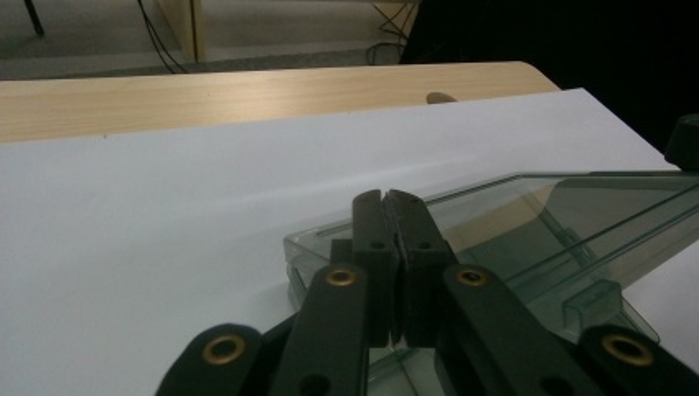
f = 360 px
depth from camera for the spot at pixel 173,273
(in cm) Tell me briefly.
The depth of the spot at pixel 173,273 is 20.9 centimeters.
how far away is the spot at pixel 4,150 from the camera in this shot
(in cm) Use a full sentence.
From where the picture was taken, the spot at pixel 4,150 is about 22.8 centimeters away.
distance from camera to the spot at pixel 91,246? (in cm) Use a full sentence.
The range from the camera to the spot at pixel 91,246 is 20.6 centimeters.
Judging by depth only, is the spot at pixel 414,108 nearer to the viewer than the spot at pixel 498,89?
Yes
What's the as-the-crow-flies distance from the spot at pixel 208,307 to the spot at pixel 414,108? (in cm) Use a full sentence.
A string stretched from the spot at pixel 208,307 to the spot at pixel 414,108 would measure 28.0 centimeters.
